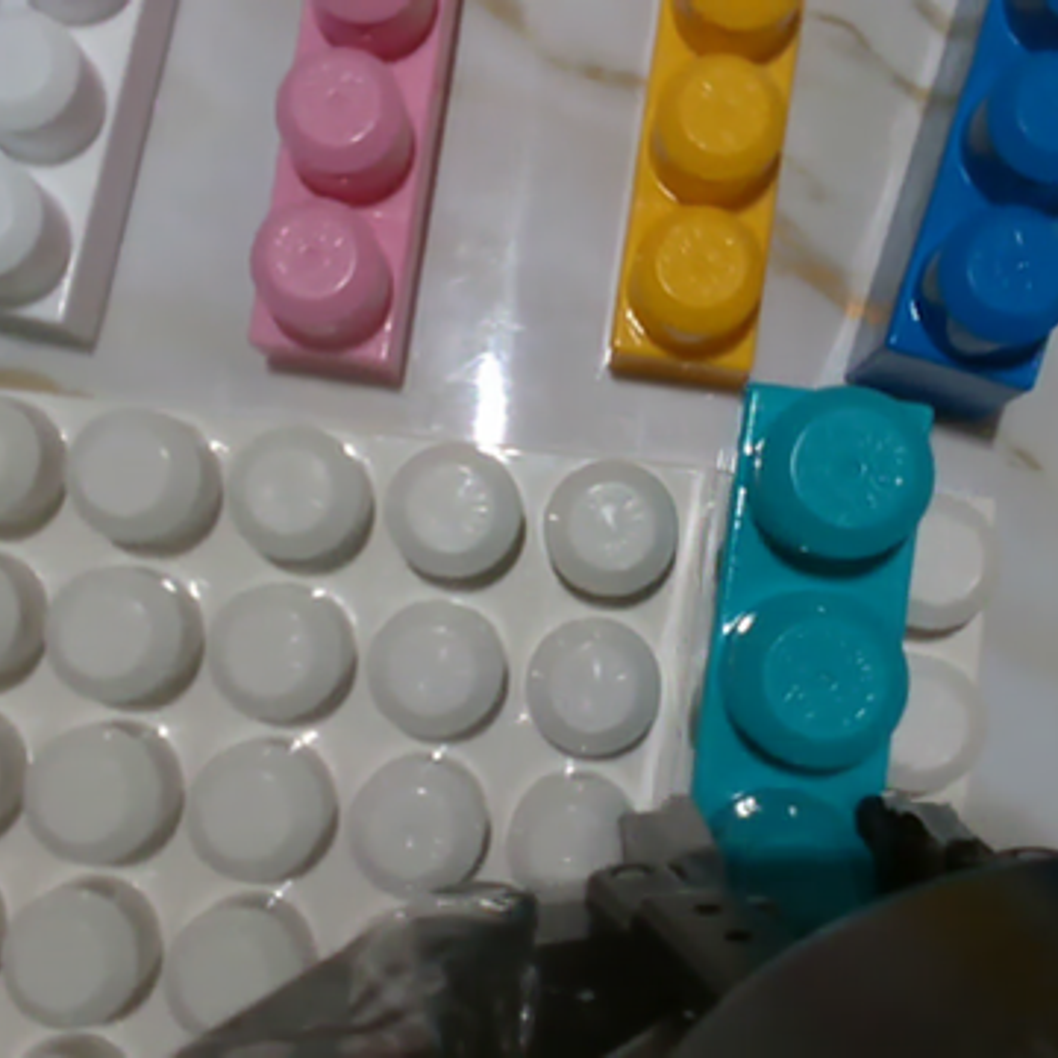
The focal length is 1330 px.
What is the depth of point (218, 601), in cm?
27.6
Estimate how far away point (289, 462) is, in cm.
26.4
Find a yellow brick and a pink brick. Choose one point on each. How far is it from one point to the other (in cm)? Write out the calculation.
Yellow brick: pixel (700, 218), depth ≈ 26.9 cm
Pink brick: pixel (368, 77), depth ≈ 27.1 cm
Offset in the image plane ≈ 7.3 cm
Depth offset = 27.1 − 26.9 = 0.2 cm
Straight-line distance = √(offset in the image plane² + depth offset²) = √(7.3² + 0.2²) = 7.3 cm
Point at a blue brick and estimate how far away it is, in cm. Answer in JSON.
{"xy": [994, 277], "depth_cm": 24.9}
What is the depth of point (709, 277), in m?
0.268
